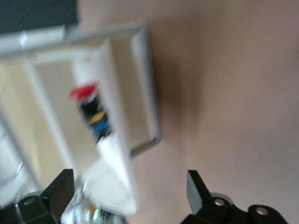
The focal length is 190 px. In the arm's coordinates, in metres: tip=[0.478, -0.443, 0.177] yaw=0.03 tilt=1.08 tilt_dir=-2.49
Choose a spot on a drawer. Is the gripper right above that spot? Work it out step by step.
Drawer: at (143, 86)
Where the gripper would land: (250, 109)
Gap right in the image ≈ -0.219 m
Gap up in the image ≈ -0.060 m, ignoring height (the point only appears above the landing spot because of the viewpoint)
Image right, in the arm's axes = (cos(yaw), sin(yaw)) = (cos(0.03), sin(0.03)) = (1.000, 0.030)
Image up, in the arm's axes = (-sin(yaw), cos(yaw)) = (-0.030, 1.000)
Move = gap right * image right + gap up * image up = -0.219 * (1.000, 0.030) + (-0.060) * (-0.030, 1.000) = (-0.217, -0.067) m
Goal = tip + move = (0.478, -0.443) + (-0.217, -0.067) = (0.261, -0.510) m
Length of the move = sqrt((-0.217)^2 + (-0.067)^2) = 0.227 m
Lined up (within 0.02 m)? 0.227 >= 0.02, so no
